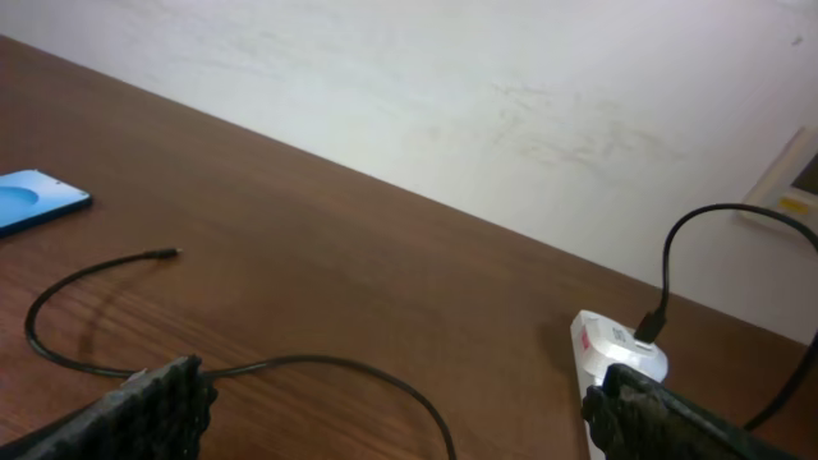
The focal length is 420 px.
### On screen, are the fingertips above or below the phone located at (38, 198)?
The fingertips appear below the phone located at (38, 198) in the image.

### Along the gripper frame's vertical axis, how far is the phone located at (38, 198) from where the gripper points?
The up/down move of the end effector in its own frame that lines it up with the phone located at (38, 198) is 5.4 centimeters down.

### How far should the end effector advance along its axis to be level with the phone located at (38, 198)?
26.2 centimeters from the fingertips.

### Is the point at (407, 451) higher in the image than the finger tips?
No.

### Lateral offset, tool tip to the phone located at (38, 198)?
Roughly 32.1 centimeters to the left for the phone located at (38, 198).

